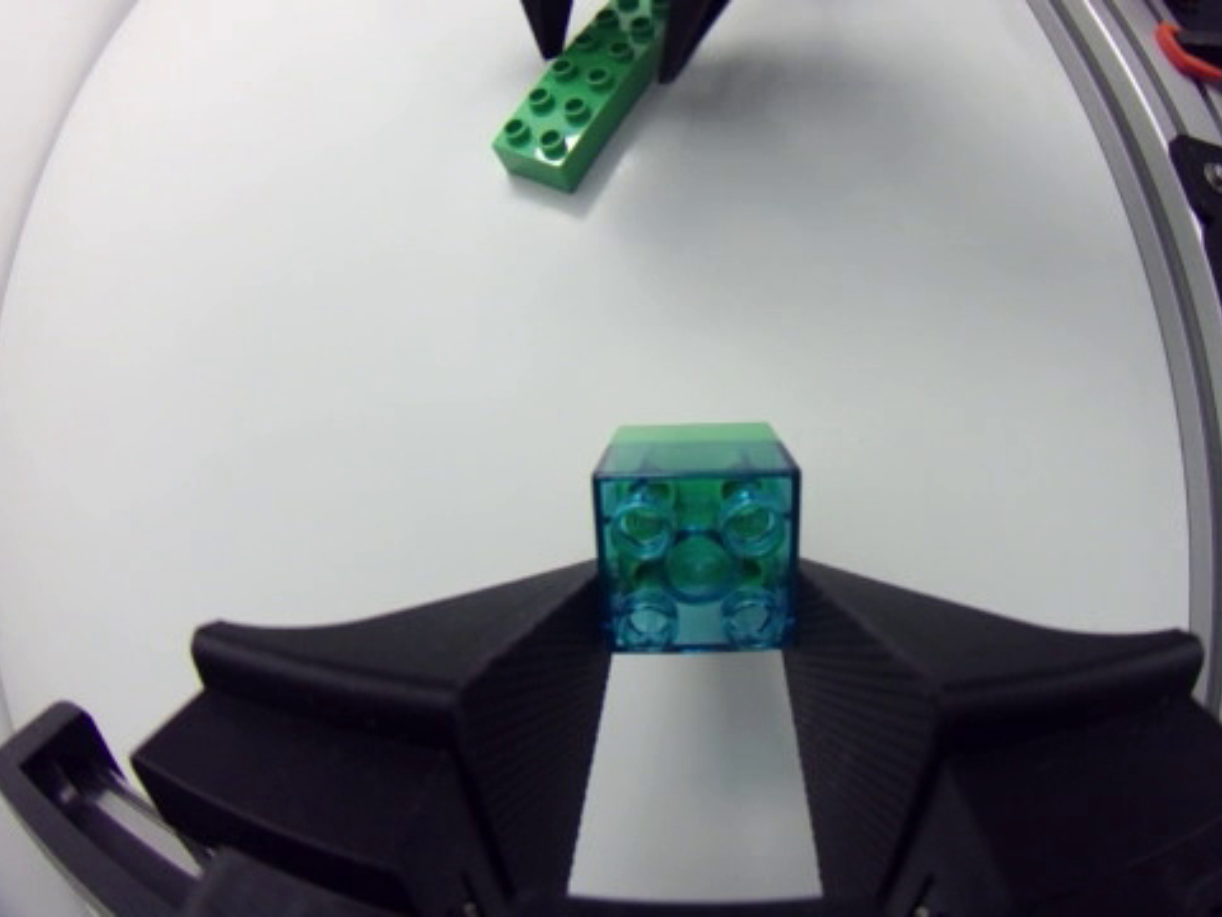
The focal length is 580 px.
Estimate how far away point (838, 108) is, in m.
0.200
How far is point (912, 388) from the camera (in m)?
0.181
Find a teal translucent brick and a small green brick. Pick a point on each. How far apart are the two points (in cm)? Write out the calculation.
Teal translucent brick: pixel (696, 482), depth ~ 9.5 cm
Small green brick: pixel (558, 128), depth ~ 18.1 cm
Gap across the image ~ 12.1 cm
Depth gap = 18.1 - 9.5 = 8.6 cm
Total distance = sqrt(gap across the image**2 + depth gap**2) = sqrt(12.1**2 + 8.6**2) = 14.8 cm
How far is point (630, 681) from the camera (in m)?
0.169
